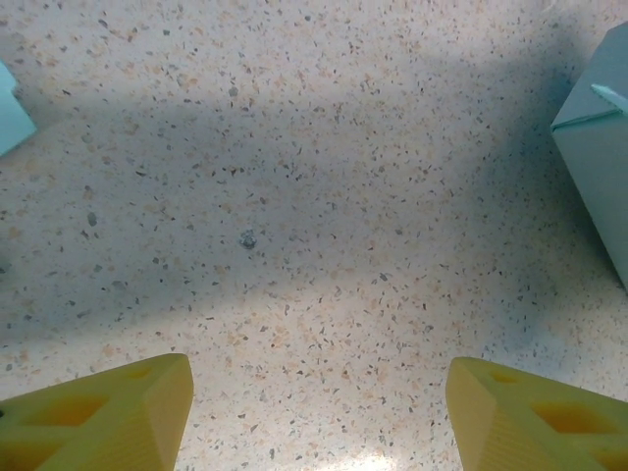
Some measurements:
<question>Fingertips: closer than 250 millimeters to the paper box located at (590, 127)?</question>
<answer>Yes</answer>
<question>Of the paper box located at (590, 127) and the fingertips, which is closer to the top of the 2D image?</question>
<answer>The paper box located at (590, 127)</answer>
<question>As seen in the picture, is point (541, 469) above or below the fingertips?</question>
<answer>Below</answer>
